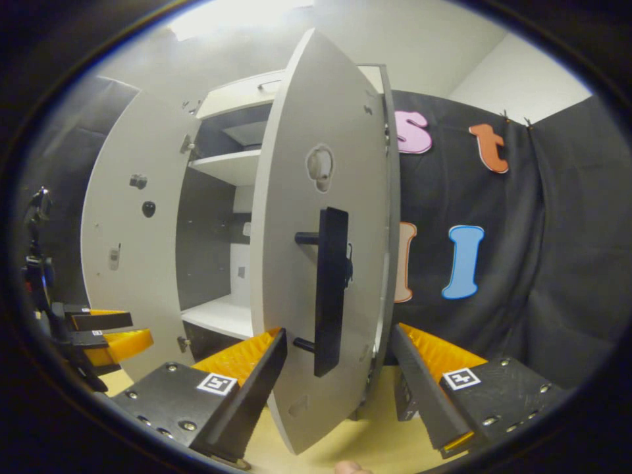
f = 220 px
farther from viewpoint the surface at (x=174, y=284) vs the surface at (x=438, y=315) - the surface at (x=438, y=315)
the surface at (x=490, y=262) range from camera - 55.3 centimeters
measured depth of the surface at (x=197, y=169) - 48.9 centimeters
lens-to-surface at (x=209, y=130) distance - 48.6 centimeters
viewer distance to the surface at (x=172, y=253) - 42.7 centimeters
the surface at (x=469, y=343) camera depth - 56.7 centimeters
